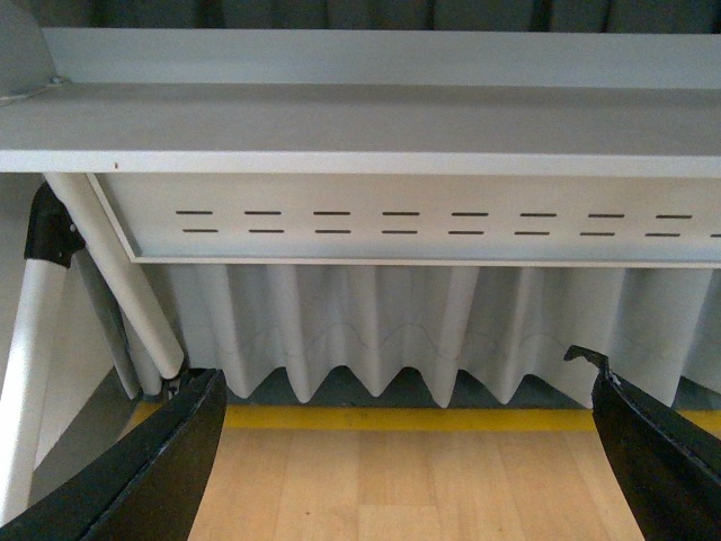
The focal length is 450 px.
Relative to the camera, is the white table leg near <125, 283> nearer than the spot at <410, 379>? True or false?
True
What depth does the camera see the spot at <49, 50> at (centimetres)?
The spot at <49, 50> has a depth from the camera of 47.2 cm.
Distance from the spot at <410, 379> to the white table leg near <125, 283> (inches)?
The spot at <410, 379> lies at a distance from the white table leg near <125, 283> of about 20.5 in.
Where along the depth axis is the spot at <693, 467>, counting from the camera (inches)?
The spot at <693, 467> lies at roughly 2.8 in from the camera.
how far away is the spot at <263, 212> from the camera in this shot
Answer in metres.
Relative to the camera, the spot at <263, 212> sits at a depth of 0.529 m.
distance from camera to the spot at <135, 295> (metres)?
The range from the camera to the spot at <135, 295> is 0.614 m.
